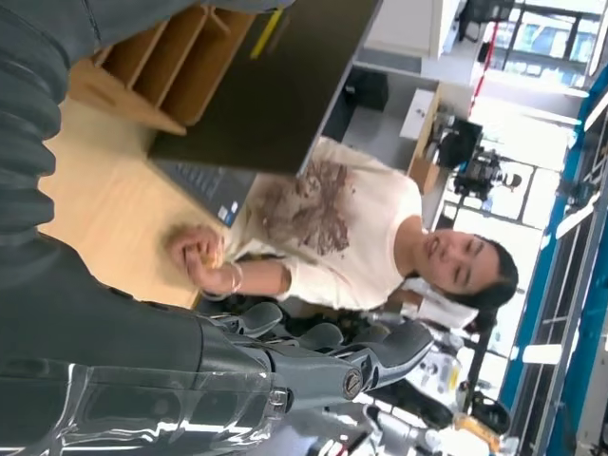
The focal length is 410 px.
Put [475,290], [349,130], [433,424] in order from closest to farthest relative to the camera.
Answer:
[475,290]
[433,424]
[349,130]

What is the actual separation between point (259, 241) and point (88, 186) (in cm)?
64.3

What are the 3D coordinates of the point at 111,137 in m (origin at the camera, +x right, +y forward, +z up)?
(-0.209, 0.458, 0.099)

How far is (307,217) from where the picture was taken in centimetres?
102.7

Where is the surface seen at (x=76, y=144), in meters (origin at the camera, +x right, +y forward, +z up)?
(-0.227, 0.422, 0.083)

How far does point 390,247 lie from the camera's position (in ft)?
3.319

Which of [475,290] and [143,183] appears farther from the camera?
[475,290]

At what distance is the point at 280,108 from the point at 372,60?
3.308m

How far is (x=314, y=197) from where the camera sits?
3.353 ft

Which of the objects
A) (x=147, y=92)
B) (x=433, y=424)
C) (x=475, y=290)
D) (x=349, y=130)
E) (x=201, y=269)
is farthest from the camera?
(x=349, y=130)

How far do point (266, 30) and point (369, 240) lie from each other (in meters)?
0.630

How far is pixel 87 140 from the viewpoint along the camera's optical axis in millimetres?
432

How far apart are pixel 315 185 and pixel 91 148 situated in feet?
2.079

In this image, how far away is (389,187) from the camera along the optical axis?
3.368 ft

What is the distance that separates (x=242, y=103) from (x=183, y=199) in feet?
0.731

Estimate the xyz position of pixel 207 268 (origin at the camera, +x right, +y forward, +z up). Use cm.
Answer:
(-14.6, 63.4, -6.2)

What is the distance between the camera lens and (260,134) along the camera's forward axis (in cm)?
39.7

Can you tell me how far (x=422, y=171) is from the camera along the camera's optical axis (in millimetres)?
2731

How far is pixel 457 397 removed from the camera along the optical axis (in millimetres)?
1869

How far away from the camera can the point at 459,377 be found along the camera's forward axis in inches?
75.31

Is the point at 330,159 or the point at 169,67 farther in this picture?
the point at 330,159

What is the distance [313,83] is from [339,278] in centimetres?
65.6

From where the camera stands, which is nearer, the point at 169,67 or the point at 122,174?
the point at 169,67
